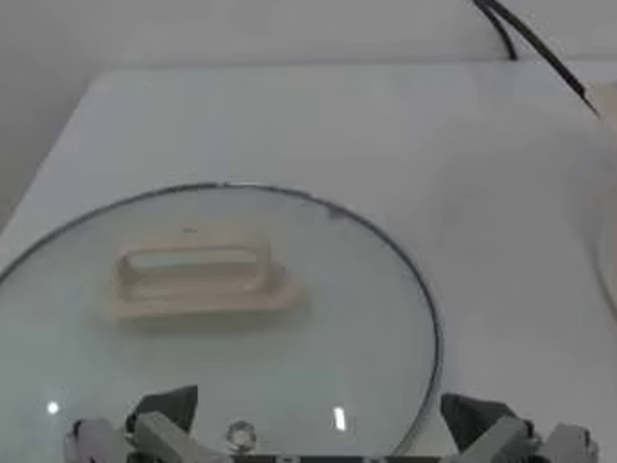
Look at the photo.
Query: Compute the depth difference, the point at (46, 110) minus the point at (204, 429). Use mm.
Result: 365 mm.
Query: Compute the depth difference, the point at (577, 145) minus the point at (506, 222). Use mm.
Result: 83 mm.
Query: Compute the depth difference, the point at (440, 251) minus the point at (249, 273). Use mm.
Result: 80 mm.
Query: Tell me how far into the scene the point at (590, 416) sits, measured from the camera. Use mm.
Result: 312 mm.
Query: How far is the point at (577, 145) away from the point at (440, 251), in mm?
Result: 197 mm.
Query: Can you estimate how far the point at (46, 110) is from the point at (249, 273), in mm?
Result: 449 mm.
